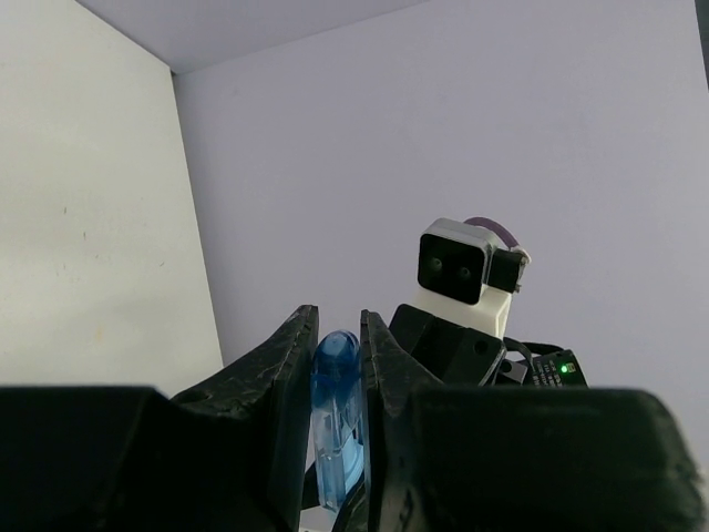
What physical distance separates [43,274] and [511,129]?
69.0cm

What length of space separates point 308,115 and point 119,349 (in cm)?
50.1

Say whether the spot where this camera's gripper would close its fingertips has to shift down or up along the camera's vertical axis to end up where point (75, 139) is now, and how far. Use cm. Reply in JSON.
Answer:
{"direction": "up", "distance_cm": 18.1}

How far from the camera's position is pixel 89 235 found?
53.2 cm

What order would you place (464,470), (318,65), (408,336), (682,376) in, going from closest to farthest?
(464,470) < (408,336) < (682,376) < (318,65)

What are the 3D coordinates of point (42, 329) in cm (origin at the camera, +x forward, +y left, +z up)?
(44.7, 32.4, -6.2)

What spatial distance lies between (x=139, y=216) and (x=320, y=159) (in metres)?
0.322

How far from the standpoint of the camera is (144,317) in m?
0.603

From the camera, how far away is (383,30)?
762 millimetres

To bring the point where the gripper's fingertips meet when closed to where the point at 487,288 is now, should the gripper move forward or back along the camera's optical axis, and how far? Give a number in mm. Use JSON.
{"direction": "forward", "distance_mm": 109}

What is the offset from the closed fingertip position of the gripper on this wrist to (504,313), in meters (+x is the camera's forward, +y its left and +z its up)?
(0.107, -0.095, -0.009)

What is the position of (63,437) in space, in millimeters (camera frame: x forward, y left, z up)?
(32, 22, -12)

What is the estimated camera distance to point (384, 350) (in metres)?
0.101

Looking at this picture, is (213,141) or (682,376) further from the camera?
(213,141)

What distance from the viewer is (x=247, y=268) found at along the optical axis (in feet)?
2.685

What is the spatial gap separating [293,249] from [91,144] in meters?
0.355

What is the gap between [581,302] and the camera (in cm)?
70.3

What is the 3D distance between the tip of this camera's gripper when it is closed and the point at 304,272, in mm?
656

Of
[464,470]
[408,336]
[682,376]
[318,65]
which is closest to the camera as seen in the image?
[464,470]

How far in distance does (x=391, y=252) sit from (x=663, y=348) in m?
0.458

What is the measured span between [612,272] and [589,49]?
35.6cm

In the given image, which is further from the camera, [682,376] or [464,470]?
[682,376]

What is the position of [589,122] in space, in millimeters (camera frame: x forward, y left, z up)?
(691, -377, 236)

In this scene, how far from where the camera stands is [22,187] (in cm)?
45.5

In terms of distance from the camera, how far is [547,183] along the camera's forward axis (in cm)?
71.0

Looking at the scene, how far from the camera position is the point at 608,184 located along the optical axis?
68.8cm

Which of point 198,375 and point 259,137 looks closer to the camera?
point 198,375
